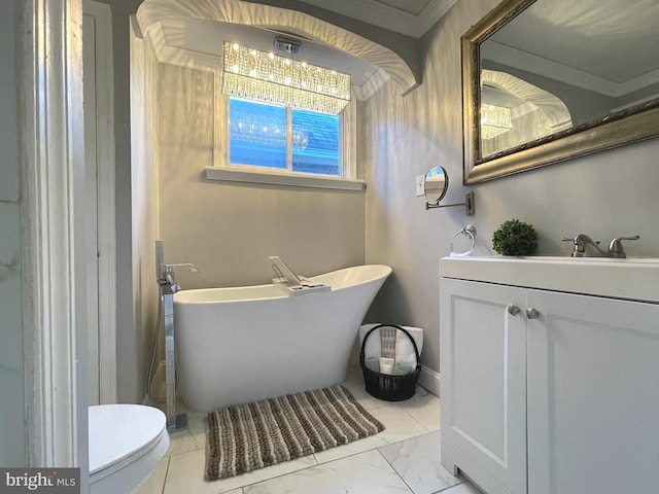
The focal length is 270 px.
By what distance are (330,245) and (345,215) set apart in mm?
305

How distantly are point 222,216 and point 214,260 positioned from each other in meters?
0.34

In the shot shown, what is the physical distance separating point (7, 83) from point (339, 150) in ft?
7.86

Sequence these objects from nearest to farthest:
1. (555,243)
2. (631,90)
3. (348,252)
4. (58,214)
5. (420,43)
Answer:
(58,214) → (631,90) → (555,243) → (420,43) → (348,252)

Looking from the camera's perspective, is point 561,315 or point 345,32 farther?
point 345,32

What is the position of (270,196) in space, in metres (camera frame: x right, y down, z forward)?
(-0.48, -0.41, 2.19)

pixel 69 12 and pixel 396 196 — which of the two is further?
pixel 396 196

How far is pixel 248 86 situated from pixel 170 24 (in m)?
0.60

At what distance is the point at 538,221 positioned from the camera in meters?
1.14

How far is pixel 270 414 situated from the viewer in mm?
1407

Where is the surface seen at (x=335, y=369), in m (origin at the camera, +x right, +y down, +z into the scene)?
(0.04, 0.77, 1.70)

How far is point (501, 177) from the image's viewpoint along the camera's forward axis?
1269mm

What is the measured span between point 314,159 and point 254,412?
1962 mm

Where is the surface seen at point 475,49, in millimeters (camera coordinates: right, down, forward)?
(736, -997, 1367)

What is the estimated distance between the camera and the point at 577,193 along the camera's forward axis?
3.32 ft

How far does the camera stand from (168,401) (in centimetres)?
133

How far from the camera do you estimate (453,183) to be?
5.05ft

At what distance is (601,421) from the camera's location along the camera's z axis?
0.63 meters

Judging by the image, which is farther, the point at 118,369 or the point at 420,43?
the point at 420,43

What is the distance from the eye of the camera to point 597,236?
3.13ft

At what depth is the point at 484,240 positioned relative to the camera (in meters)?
1.36

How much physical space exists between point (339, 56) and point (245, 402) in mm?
2426

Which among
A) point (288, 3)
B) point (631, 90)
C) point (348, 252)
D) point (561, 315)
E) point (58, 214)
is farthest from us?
point (348, 252)
